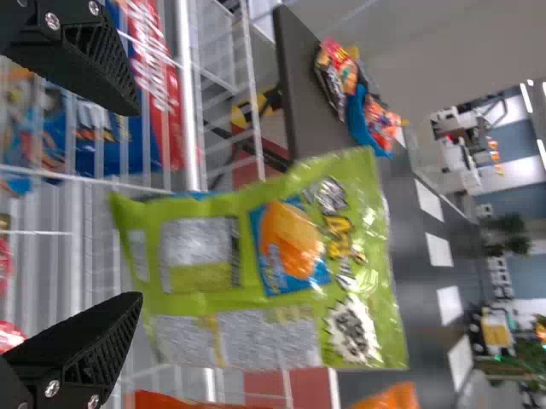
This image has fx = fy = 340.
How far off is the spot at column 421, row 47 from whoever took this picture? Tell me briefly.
141.8 cm from the camera.
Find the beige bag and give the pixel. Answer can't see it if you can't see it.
can't see it
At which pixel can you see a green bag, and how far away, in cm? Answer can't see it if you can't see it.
column 256, row 281, 24.1 cm
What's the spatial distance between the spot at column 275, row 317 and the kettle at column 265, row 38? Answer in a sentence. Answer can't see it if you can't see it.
can't see it
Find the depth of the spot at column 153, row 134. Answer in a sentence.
The camera is 37.1 cm from the spot at column 153, row 134.
